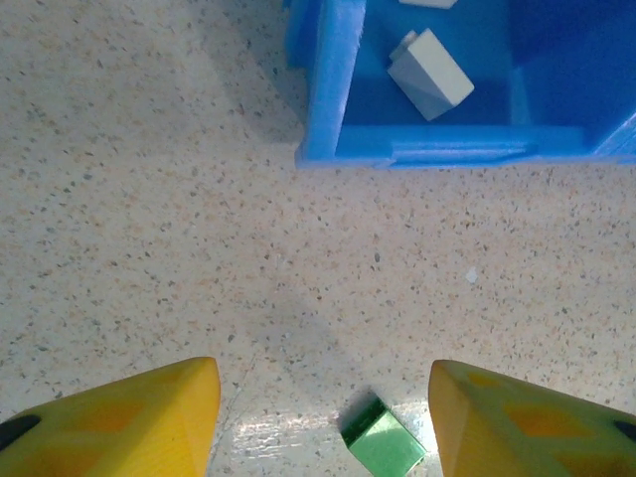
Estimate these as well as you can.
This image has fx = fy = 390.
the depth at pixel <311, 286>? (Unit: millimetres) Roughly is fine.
roughly 222 mm
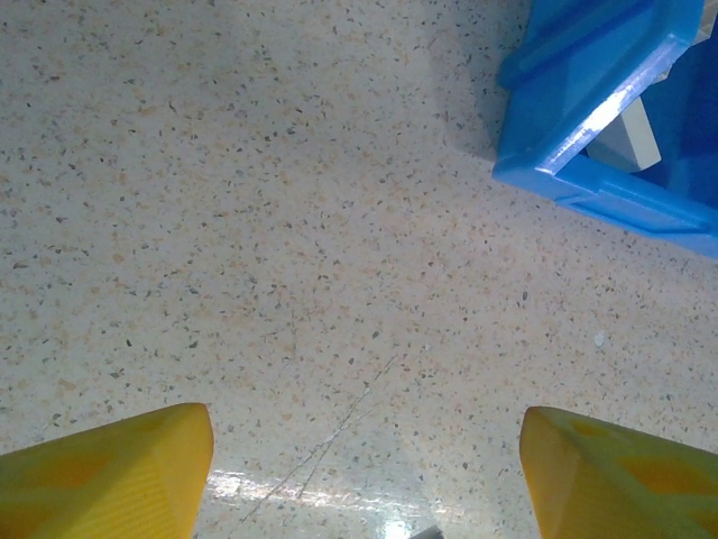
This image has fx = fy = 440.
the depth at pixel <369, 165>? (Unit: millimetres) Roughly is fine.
roughly 230 mm
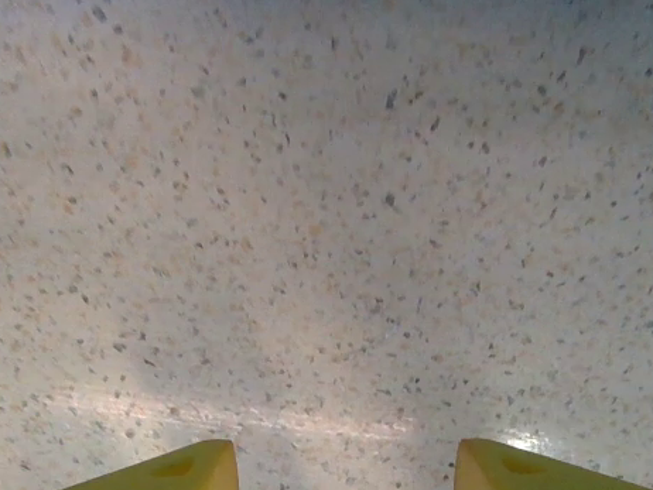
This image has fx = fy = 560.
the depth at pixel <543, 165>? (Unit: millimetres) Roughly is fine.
roughly 179 mm
